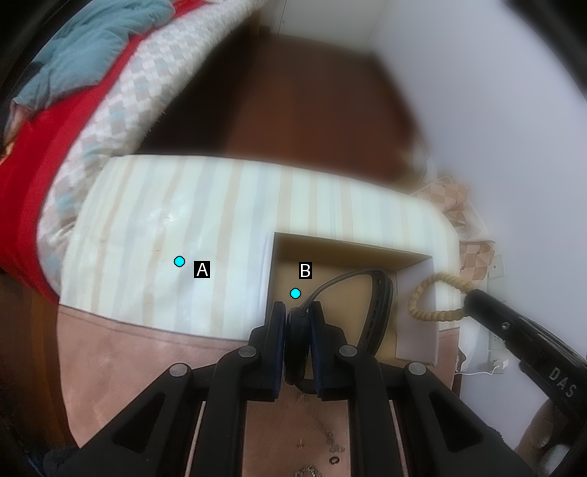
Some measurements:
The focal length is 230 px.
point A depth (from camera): 224 millimeters
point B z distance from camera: 242 millimeters
